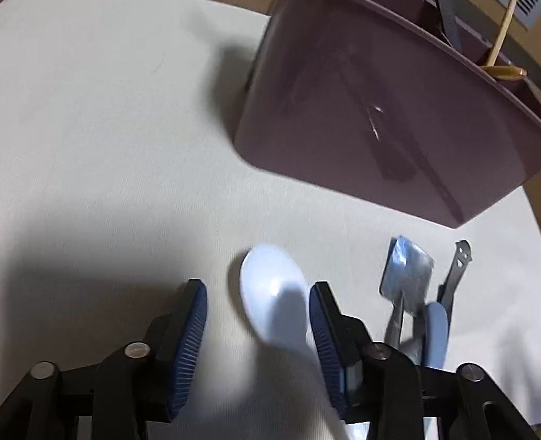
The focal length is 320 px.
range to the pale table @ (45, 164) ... 13 cm
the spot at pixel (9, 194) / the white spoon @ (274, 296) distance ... 13 cm
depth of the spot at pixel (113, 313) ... 11 cm
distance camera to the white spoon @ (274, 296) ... 13 cm
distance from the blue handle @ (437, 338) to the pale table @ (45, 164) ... 21 cm
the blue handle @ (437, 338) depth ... 14 cm
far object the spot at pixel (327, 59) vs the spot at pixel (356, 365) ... the spot at pixel (327, 59)
